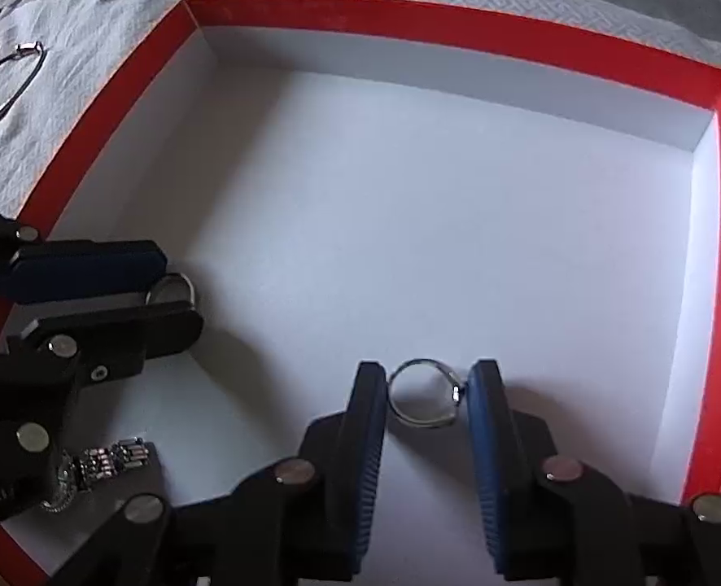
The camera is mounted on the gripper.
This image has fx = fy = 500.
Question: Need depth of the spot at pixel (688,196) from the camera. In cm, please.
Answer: 12.8 centimetres.

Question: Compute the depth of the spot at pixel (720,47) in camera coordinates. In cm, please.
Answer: 15.3 centimetres.

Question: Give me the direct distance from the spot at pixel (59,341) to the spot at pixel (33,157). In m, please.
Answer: 0.137 metres.

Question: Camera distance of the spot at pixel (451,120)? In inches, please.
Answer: 6.2 inches.

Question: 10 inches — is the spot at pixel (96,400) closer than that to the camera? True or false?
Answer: True.

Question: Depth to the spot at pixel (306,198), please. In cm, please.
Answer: 15.8 centimetres.

